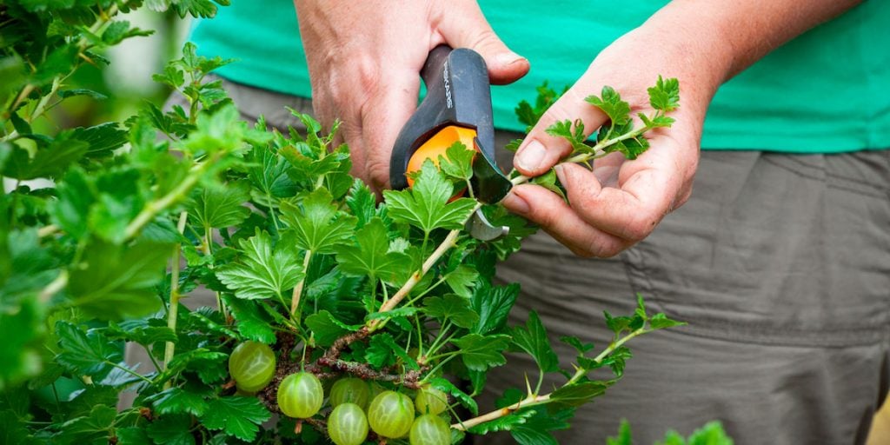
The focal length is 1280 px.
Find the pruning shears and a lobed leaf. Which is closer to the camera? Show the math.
Pruning shears: at (454, 124), depth ≈ 68.6 cm
Lobed leaf: at (429, 202), depth ≈ 58.4 cm
Comparison: 58.4 < 68.6
Closer to the camera: lobed leaf
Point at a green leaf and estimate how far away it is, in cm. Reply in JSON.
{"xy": [118, 280], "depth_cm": 43.3}
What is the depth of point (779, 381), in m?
0.913
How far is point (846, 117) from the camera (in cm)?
92.0
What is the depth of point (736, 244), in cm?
92.2
